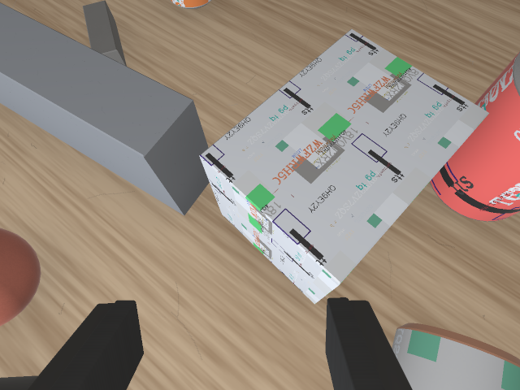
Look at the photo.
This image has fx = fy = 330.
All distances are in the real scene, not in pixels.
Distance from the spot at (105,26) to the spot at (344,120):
26.1 centimetres
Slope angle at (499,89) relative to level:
90 degrees
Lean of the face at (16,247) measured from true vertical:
14 degrees
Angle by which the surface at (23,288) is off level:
89 degrees
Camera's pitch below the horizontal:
66 degrees
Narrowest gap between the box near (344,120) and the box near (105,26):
17.6 centimetres
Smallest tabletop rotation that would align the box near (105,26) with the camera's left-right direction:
70 degrees
